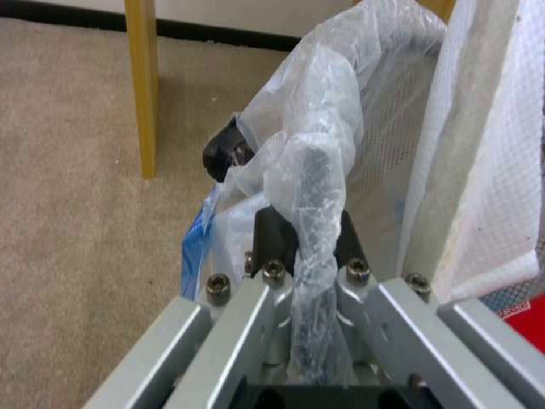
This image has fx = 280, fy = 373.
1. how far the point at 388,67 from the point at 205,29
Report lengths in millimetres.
~1090 mm
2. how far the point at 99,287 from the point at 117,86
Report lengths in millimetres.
~530 mm
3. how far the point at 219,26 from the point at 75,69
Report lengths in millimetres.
~522 mm
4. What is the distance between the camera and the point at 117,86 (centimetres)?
~83.1 cm
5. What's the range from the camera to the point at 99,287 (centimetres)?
~49.8 cm
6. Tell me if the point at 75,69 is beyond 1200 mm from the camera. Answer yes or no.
no
